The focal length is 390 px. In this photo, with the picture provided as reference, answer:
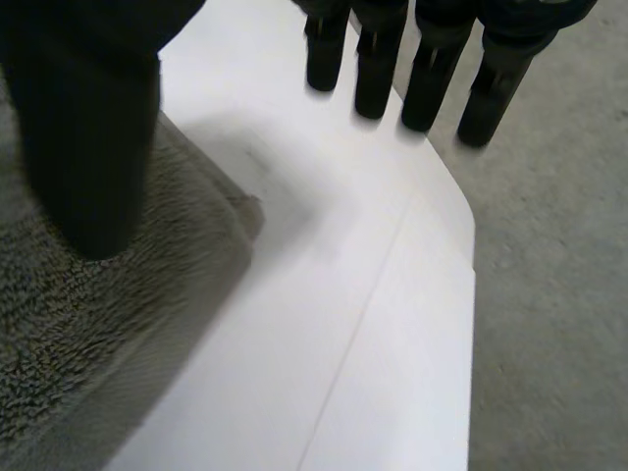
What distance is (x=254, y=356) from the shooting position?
6.52 inches

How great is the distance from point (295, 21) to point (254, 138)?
20.2cm

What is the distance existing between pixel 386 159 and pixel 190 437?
312mm

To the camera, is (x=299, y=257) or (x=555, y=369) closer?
(x=299, y=257)

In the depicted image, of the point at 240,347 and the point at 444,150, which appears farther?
the point at 444,150

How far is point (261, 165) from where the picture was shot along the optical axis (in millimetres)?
227

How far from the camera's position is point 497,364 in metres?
0.704

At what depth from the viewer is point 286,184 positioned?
0.237 meters

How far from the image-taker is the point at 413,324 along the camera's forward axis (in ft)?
0.920

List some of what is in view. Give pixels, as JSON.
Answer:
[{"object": "towel", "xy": [99, 314]}]

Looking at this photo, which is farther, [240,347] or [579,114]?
[579,114]

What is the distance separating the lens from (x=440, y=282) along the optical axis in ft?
1.156

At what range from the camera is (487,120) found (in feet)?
0.443

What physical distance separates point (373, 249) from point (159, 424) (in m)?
0.191

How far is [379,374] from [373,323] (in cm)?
3.1

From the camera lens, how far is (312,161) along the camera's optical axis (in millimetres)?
272

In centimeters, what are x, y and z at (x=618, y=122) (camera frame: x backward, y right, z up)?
(-47.0, 37.8, 13.5)

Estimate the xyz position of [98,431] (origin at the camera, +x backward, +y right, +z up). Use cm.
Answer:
(-11.3, -6.3, -5.9)
